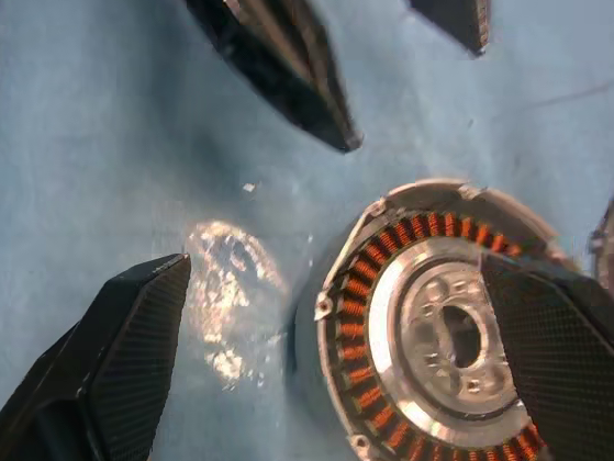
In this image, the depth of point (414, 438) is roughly 11.8 cm.
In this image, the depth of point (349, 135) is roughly 10.3 cm.
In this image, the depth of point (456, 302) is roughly 13.2 cm.
